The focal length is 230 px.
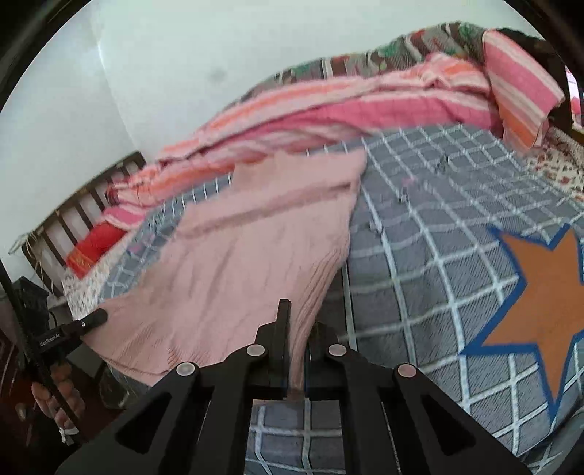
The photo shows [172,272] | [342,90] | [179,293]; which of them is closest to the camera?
[179,293]

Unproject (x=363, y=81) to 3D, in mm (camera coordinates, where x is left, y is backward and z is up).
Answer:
(-176, -451, 438)

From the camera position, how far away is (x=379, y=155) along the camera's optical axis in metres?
0.39

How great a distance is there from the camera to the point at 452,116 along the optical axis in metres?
0.34

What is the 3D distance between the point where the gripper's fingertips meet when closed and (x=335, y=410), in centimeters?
8.5

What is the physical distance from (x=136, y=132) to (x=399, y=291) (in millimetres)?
1581

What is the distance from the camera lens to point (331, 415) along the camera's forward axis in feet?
0.43

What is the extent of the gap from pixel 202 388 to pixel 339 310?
130 mm

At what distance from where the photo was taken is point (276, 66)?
0.60 meters

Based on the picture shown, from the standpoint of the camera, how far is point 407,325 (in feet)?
0.47

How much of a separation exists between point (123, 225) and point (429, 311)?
1.10 m

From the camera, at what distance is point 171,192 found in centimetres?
73.4

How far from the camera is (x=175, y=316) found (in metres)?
0.22

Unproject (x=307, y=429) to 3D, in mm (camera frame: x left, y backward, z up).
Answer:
(-9, -130, -136)

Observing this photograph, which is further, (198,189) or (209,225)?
(198,189)

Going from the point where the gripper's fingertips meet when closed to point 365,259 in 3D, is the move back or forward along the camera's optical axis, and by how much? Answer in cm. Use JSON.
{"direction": "forward", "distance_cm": 6.8}

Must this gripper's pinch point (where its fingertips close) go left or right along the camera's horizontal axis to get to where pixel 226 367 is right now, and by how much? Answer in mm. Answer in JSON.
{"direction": "left", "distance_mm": 26}

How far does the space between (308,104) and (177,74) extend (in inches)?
33.59

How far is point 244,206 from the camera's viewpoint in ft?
1.26

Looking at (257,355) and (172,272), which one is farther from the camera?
(172,272)

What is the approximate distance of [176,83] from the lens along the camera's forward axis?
0.78 meters

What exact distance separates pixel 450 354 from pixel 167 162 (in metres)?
0.94

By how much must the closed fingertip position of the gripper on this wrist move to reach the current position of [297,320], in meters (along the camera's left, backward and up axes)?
(0.001, 0.029, 0.004)

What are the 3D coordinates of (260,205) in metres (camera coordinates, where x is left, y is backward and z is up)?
(0.060, -0.363, 0.072)

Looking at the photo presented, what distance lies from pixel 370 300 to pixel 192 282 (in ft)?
0.70

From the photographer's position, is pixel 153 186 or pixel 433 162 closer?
pixel 433 162

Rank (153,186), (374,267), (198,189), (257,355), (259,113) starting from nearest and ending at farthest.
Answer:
(257,355) → (374,267) → (259,113) → (198,189) → (153,186)
